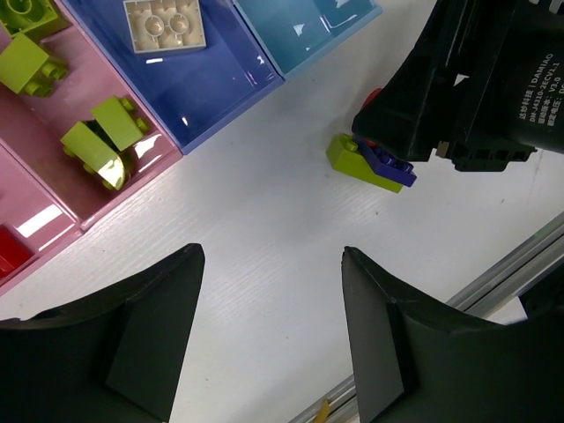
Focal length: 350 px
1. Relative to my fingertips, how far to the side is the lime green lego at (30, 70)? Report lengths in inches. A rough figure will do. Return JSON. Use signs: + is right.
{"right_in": -6}
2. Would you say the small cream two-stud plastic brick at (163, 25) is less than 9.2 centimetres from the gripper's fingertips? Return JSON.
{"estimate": false}
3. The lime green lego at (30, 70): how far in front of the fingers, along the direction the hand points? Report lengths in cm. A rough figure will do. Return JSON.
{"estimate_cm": 12}
